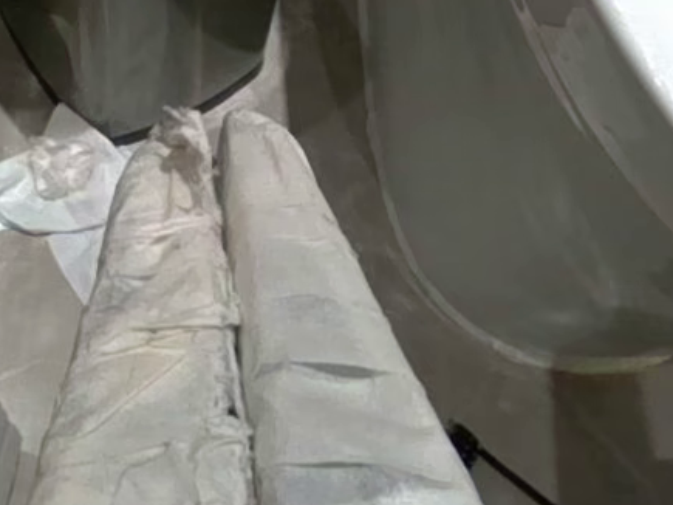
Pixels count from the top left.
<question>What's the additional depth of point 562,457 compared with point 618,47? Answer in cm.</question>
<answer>37.1</answer>
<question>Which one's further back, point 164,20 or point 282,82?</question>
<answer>point 282,82</answer>
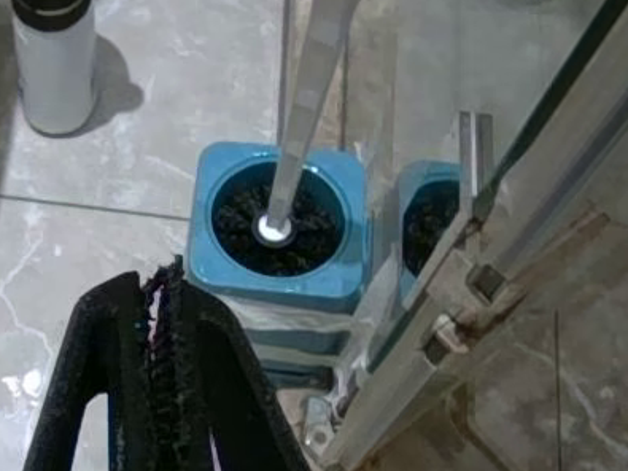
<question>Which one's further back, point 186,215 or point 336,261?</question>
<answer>point 186,215</answer>
